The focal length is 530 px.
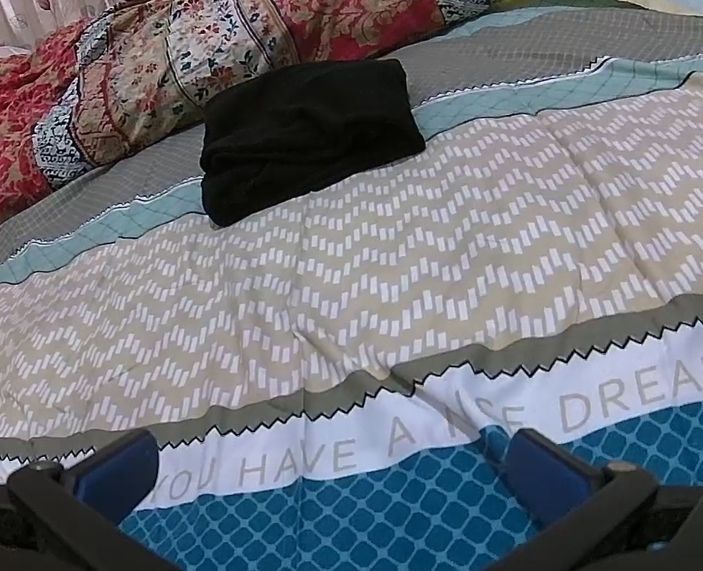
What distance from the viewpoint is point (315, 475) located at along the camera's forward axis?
249 millimetres

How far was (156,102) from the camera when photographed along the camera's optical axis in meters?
0.717

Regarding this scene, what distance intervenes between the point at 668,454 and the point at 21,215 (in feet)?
2.719

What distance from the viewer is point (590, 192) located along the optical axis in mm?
342

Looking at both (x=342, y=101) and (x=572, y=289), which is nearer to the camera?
(x=572, y=289)

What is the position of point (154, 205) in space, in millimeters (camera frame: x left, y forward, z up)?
(228, 590, 94)

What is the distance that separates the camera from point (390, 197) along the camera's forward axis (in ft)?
1.431

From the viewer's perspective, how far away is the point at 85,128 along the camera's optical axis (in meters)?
0.723

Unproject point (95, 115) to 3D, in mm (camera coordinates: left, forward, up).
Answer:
(386, 722, 263)

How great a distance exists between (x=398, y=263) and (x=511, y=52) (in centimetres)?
39.1

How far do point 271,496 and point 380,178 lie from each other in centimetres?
30.4

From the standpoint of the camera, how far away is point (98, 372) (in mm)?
373

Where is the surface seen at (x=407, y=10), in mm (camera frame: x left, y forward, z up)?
(-82, 701, 397)

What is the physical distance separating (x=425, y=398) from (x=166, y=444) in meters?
0.159

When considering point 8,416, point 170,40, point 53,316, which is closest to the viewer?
point 8,416

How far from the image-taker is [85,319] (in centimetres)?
44.6

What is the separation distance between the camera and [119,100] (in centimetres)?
71.7

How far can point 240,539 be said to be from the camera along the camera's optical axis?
230mm

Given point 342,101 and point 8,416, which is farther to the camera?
point 342,101

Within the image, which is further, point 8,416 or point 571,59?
point 571,59

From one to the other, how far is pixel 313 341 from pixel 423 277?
0.266 feet

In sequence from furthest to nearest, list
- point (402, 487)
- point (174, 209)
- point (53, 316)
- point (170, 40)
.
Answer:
1. point (170, 40)
2. point (174, 209)
3. point (53, 316)
4. point (402, 487)
